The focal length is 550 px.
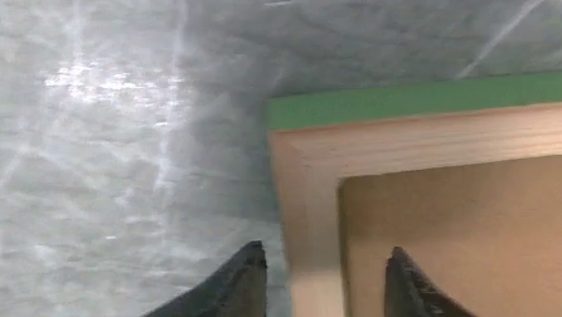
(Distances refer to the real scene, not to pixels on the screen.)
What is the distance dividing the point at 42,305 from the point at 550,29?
0.17 meters

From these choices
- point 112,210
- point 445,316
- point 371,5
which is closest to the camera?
point 445,316

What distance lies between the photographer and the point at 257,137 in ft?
0.49

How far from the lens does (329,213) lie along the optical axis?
137mm

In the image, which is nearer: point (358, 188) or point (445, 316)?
point (445, 316)

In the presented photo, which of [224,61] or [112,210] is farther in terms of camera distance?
[112,210]

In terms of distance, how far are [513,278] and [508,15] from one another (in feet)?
0.27

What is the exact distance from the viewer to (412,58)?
13.9 cm

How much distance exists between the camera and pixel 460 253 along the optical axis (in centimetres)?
15.8

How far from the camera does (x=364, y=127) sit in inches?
4.98

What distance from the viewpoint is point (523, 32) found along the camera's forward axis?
0.14m

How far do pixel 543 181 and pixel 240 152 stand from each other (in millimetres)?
85

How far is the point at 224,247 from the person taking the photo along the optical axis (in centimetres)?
16.3

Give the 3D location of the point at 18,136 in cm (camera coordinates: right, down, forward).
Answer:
(-6.7, -0.5, 14.9)

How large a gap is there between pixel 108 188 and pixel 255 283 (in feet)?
0.18

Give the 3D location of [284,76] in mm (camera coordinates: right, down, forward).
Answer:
(1, -21, 141)

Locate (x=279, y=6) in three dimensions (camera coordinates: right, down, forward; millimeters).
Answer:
(0, -36, 133)

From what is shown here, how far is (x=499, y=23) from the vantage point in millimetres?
135

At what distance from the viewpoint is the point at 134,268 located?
17.1 centimetres

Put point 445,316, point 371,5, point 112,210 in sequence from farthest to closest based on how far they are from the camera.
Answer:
point 112,210
point 371,5
point 445,316

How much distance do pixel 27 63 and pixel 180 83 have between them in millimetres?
36

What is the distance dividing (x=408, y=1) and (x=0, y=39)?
0.10 m

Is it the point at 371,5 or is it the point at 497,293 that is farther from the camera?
the point at 497,293
